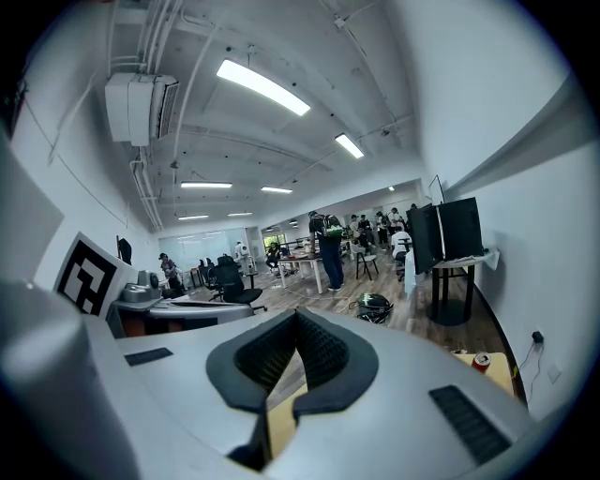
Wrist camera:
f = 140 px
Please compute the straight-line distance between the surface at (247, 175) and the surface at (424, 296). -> About 5.4 metres
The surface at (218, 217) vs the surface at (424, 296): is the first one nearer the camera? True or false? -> False
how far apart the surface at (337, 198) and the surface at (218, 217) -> About 4.7 metres
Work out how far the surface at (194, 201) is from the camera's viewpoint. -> About 4.9 metres
